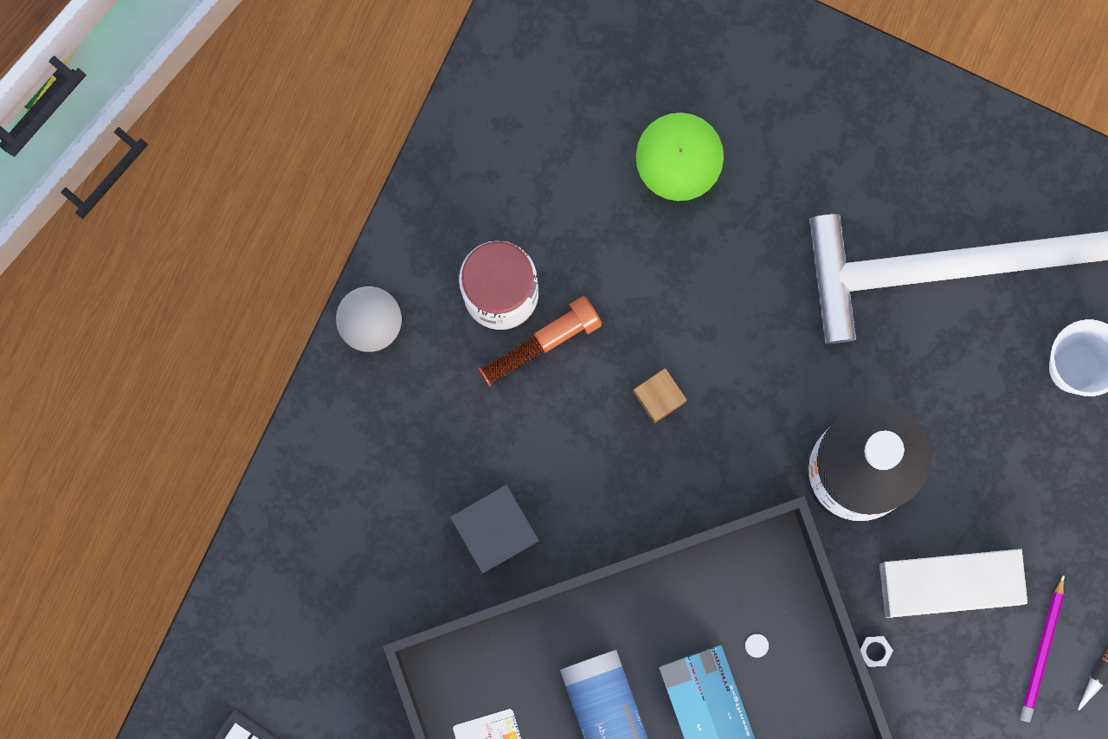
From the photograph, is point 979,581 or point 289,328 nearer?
point 979,581

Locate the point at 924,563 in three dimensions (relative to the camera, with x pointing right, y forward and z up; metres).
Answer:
(0.315, 3.160, -0.166)

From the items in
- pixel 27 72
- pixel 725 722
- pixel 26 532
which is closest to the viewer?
pixel 725 722

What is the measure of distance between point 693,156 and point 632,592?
0.38 metres

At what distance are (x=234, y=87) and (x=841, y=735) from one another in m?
1.20

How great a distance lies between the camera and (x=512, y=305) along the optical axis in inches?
122.58

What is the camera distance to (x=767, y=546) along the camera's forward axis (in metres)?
3.22

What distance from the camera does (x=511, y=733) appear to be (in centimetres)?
320.8

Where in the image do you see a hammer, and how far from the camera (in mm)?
(927, 267), 3217 mm

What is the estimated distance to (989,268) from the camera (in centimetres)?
322.0

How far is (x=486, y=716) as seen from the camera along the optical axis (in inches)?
126.35

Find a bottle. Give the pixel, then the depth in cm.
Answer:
(868, 462), 293.2 cm

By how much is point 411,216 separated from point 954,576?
22.33 inches

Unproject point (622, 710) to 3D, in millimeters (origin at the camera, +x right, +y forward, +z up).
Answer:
(59, 3162, -290)

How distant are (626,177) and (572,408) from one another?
0.682 ft

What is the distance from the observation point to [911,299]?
3240 mm

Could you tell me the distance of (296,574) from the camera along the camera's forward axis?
3.23 m

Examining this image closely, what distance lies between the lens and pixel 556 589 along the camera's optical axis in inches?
123.89

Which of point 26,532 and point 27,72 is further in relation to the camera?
point 26,532
